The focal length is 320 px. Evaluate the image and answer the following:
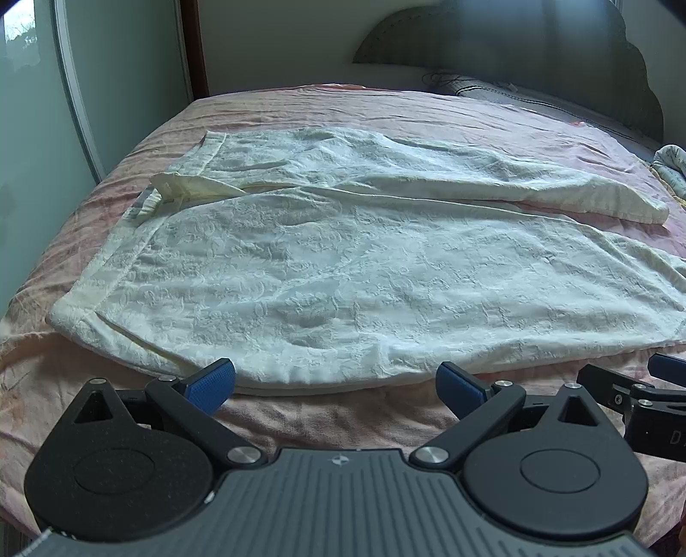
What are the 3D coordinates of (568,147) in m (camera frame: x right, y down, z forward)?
(0.497, -0.304, 0.513)

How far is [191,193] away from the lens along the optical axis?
305mm

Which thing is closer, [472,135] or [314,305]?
[314,305]

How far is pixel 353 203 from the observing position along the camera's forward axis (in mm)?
296

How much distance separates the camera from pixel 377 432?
16.3 cm

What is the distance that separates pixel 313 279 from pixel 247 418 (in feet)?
0.37

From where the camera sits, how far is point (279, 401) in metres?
0.17

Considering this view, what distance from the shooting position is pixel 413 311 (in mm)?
222

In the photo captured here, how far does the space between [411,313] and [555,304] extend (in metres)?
0.13

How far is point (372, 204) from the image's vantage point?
11.76 inches

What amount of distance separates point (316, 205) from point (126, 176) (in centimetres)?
30.8

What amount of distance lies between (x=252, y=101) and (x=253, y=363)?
60.9cm

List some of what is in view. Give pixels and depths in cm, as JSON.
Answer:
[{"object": "pink bed", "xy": [323, 423], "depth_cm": 16.4}, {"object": "pants", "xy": [343, 265], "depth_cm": 25.0}]

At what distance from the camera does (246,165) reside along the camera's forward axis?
1.147 ft

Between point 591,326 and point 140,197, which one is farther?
point 140,197

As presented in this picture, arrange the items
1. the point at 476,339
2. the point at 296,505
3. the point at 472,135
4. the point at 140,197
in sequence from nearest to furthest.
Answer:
the point at 296,505, the point at 476,339, the point at 140,197, the point at 472,135

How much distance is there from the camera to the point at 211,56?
3.745 ft

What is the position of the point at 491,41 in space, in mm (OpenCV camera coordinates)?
(712, -1155, 1034)
